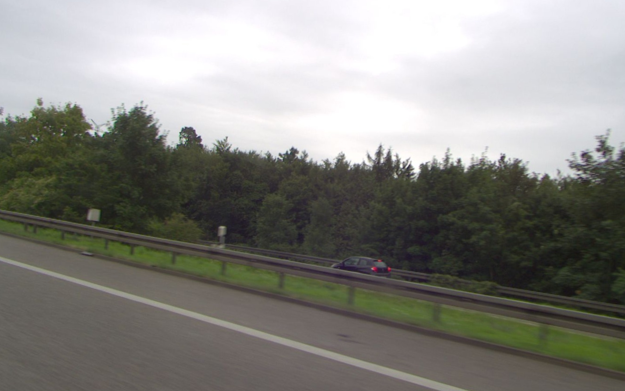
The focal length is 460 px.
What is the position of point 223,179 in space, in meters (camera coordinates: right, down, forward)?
(-11.92, -1.96, 63.34)

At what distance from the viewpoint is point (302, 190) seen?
57.6 meters

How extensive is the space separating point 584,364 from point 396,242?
30.2 m

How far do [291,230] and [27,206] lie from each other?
34.2 metres

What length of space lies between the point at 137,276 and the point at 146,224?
1519cm

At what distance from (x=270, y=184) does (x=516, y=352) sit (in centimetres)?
6403

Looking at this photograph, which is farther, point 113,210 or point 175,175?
point 175,175

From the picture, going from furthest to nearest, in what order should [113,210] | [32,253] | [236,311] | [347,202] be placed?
[347,202] → [113,210] → [32,253] → [236,311]

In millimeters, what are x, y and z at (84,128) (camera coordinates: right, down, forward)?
(-13799, -3831, 29175)

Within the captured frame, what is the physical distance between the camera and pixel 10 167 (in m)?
27.2

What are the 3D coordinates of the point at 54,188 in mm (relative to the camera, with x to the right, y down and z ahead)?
(-13639, -301, 25249)

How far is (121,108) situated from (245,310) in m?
22.4

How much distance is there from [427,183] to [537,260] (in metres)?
9.51

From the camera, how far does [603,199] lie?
2385 cm

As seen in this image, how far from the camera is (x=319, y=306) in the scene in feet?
31.4

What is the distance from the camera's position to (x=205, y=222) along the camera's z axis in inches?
2720

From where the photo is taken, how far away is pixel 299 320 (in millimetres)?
7948

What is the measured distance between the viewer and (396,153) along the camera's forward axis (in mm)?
56875

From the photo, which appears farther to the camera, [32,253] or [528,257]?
[528,257]

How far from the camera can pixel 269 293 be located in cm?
1035

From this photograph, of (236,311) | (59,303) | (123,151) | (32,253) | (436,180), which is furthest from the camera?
(436,180)

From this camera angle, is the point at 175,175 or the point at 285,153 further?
the point at 285,153

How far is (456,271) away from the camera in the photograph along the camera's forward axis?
3088cm
